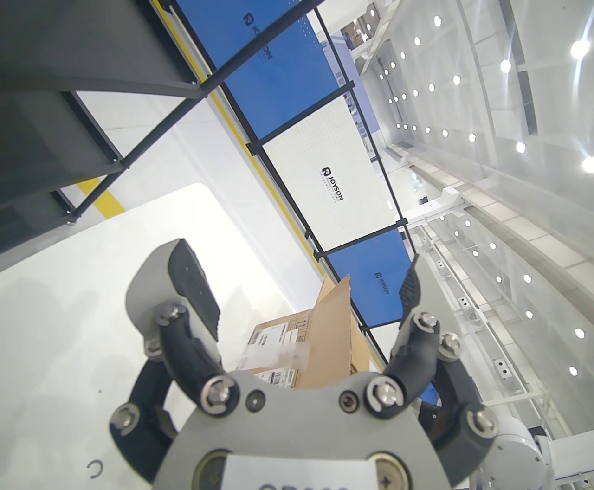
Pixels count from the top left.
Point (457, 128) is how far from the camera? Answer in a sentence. It's 15.9 feet away.
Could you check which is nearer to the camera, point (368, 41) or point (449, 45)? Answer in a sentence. Point (449, 45) is closer to the camera.
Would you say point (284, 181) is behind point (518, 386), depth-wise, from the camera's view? nope
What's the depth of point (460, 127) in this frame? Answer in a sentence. It's roughly 15.7 feet from the lens.
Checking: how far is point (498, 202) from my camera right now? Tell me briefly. Looks like 15.0 feet.
